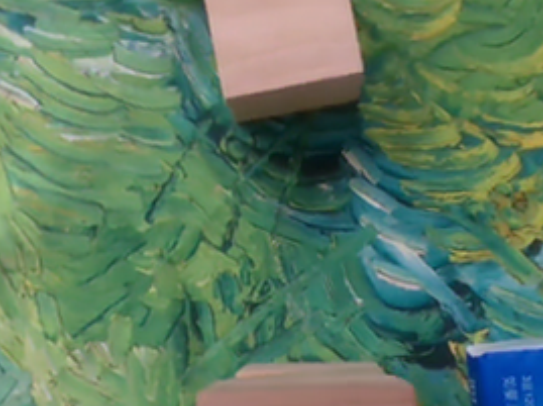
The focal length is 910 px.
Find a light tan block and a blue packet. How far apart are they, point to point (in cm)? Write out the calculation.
Light tan block: pixel (279, 7), depth ≈ 38.3 cm
Blue packet: pixel (533, 376), depth ≈ 38.2 cm
Gap across the image ≈ 18.8 cm
Depth gap = 38.3 − 38.2 = 0.1 cm
Straight-line distance = √(gap across the image² + depth gap²) = √(18.8² + 0.1²) = 18.8 cm
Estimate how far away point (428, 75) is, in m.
0.439
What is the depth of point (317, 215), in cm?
43.2
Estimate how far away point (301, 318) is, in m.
0.428
